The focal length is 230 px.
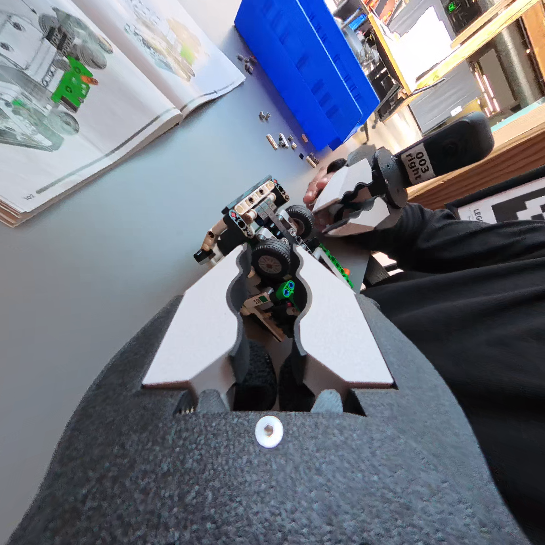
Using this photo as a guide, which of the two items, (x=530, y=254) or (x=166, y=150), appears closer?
(x=166, y=150)

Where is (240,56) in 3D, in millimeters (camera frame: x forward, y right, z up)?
(383, -53, 361)

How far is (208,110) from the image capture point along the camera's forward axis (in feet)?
0.980

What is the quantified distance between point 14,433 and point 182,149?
26.0 cm

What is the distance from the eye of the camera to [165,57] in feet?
0.834

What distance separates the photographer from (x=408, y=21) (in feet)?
14.590

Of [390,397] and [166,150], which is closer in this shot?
[390,397]

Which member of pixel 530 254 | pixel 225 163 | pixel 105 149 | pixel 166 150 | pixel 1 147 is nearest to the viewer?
pixel 1 147

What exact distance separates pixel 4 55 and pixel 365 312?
0.979 feet

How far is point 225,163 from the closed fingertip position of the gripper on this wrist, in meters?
0.192

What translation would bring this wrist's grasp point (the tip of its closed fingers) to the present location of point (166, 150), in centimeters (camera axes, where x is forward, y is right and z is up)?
(8.6, -11.1, 11.3)

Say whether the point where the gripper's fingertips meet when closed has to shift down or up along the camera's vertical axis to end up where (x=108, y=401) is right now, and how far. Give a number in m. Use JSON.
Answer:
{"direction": "down", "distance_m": 0.047}

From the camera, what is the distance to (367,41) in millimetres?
2385

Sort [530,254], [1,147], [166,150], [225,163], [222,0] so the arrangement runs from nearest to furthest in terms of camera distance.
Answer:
[1,147], [166,150], [225,163], [530,254], [222,0]

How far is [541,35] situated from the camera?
4.200 m

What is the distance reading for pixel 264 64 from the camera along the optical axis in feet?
1.393

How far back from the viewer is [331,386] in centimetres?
6.6

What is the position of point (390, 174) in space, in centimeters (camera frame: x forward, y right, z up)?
(26.5, 13.7, 11.3)

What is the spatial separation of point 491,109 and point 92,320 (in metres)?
7.752

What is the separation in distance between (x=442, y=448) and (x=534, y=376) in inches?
11.33

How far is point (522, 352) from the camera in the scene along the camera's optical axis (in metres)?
0.244

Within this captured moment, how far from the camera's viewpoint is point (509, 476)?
193mm

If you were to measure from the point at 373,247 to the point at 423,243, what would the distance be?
0.293 feet

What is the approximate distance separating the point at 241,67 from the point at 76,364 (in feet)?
1.551

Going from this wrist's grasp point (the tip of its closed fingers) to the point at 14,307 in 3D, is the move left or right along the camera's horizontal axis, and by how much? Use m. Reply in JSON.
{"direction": "left", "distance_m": 0.154}

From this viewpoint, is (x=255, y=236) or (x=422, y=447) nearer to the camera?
(x=422, y=447)

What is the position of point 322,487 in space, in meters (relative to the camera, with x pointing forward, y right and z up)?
(0.042, 0.009, -0.040)
